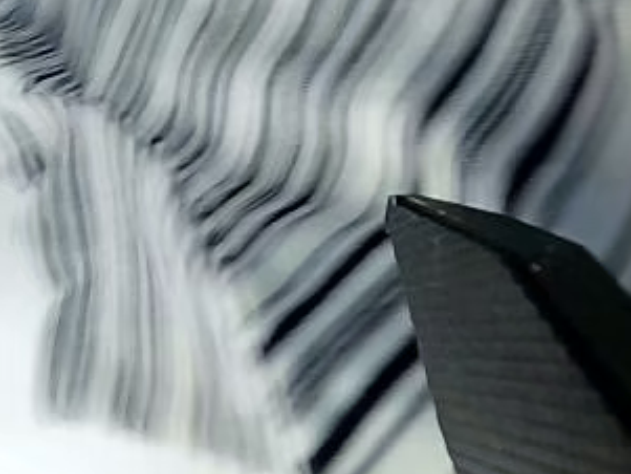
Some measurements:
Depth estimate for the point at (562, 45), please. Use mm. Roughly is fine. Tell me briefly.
Maybe 111mm.
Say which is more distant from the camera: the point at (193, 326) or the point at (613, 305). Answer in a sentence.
The point at (193, 326) is the more distant one.
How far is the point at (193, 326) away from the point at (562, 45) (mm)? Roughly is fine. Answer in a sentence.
I get 104mm.
